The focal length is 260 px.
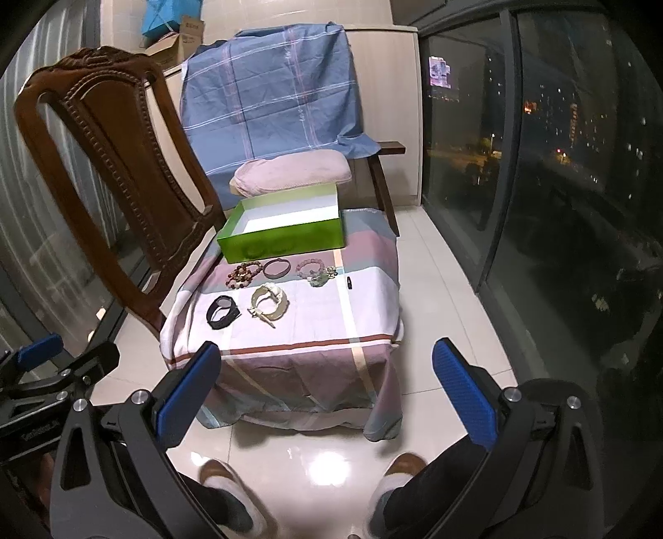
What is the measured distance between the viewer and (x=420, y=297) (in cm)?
96.2

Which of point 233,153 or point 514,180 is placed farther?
point 233,153

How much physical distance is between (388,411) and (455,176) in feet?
3.485

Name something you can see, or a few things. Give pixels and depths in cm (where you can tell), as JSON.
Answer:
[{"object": "carved wooden chair", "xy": [120, 165], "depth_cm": 32.1}, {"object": "dark band", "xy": [276, 267]}, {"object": "green open box", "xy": [286, 243], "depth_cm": 52.9}, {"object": "cloth-covered stool", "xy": [314, 327], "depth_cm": 39.1}, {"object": "cream watch", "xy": [268, 306], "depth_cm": 44.2}, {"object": "small black ring", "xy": [350, 283]}]

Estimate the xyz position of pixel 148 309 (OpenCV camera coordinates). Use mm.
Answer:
(-311, 70, 360)

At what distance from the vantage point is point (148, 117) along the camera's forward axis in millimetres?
382

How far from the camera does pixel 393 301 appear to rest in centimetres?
43.4

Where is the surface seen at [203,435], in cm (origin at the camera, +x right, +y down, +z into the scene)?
(-38.6, 51.7, 60.4)

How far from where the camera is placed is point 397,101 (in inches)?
43.15

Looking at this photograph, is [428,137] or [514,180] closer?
[514,180]

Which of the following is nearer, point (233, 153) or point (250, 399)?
point (250, 399)

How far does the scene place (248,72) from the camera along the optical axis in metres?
0.949

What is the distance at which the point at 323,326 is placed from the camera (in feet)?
1.281

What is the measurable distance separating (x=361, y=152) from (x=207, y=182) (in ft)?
2.378

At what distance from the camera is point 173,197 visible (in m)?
0.477

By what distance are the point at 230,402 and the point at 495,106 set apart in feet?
3.711

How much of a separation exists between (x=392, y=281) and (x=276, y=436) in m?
0.545

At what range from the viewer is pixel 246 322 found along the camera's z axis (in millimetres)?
418
